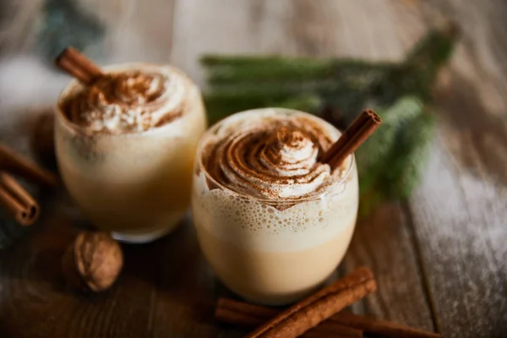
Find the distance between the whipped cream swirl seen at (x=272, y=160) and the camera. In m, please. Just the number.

0.431

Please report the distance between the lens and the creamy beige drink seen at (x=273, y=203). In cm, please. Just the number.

41.4

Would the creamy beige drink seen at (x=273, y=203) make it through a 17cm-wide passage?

Yes.

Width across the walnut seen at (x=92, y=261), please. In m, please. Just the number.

0.033

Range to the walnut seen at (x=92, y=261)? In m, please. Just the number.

0.460

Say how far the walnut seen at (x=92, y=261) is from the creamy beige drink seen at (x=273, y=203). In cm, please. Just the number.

11.1

